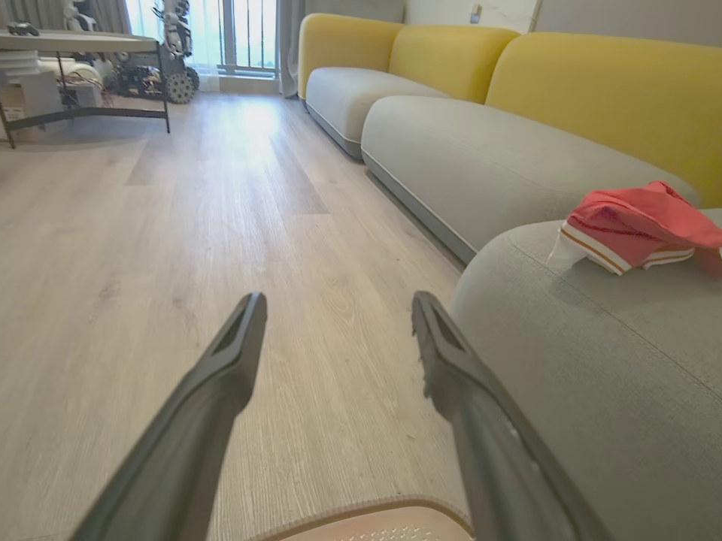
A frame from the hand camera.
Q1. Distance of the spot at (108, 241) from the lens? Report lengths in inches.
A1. 40.0 in

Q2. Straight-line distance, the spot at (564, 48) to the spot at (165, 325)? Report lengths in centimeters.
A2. 160.8 cm

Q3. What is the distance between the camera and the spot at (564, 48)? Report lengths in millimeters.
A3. 1333 mm

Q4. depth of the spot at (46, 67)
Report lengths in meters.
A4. 1.630 m

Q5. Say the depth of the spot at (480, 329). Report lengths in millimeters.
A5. 575 mm

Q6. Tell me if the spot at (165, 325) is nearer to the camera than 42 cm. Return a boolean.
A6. False

